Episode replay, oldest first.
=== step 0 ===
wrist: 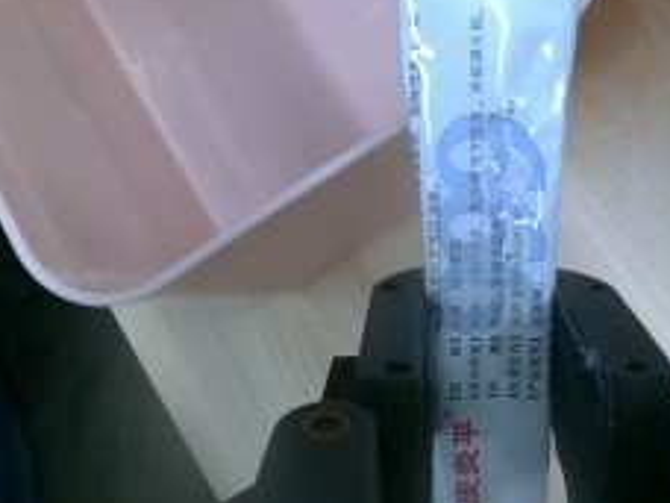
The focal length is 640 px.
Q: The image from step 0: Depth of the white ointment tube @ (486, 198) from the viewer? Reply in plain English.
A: I'd say 88 mm.
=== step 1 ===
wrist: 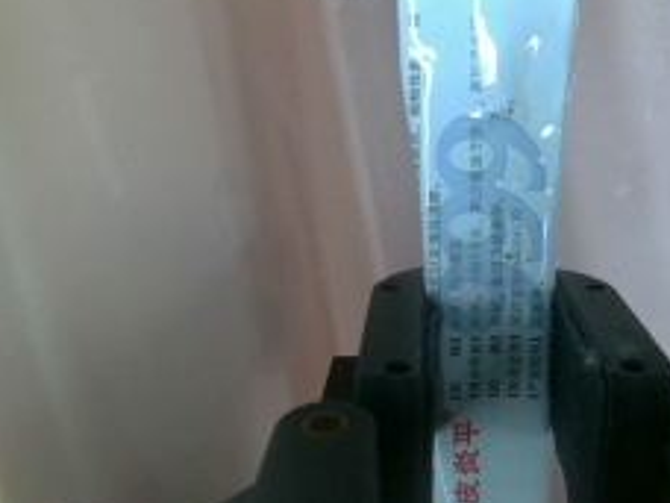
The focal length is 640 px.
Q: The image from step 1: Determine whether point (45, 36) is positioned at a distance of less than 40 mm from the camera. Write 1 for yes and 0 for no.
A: 0
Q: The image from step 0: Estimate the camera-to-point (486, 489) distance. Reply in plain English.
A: Depth: 99 mm.
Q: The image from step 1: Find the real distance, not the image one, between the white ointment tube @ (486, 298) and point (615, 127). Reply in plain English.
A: Around 94 mm.
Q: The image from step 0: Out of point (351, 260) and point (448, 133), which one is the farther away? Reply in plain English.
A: The farther one is point (351, 260).
